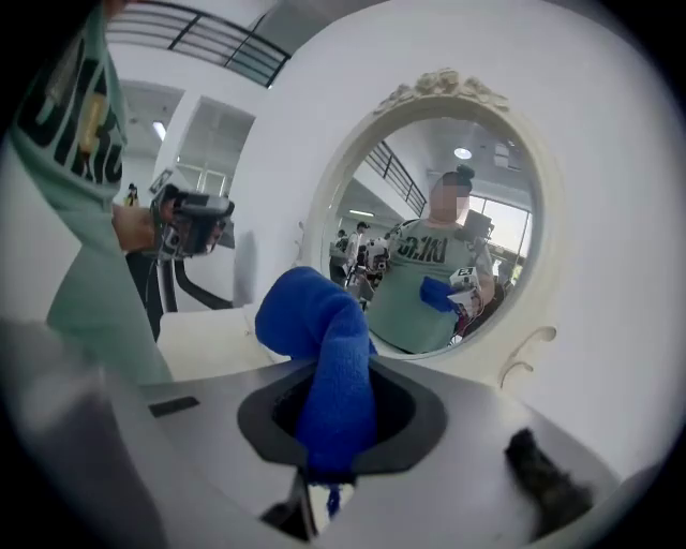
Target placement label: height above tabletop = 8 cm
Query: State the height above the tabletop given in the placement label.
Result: 8 cm
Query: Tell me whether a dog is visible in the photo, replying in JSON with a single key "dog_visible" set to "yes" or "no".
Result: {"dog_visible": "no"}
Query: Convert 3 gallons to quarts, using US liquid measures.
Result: 12 quarts
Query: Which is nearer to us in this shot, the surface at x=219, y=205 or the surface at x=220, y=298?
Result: The surface at x=219, y=205
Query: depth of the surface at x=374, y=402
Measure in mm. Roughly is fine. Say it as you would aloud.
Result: Sixty-eight millimetres
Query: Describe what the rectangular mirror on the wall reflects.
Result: The mirror is actually oval, and it reflects a person in a light green top along with the room behind them.
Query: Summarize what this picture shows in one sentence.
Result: A fisheye view from a gripper shows it holding a blue cloth in front of an ornate white-framed mirror, with a person in a light green top standing nearby and reflected in it.
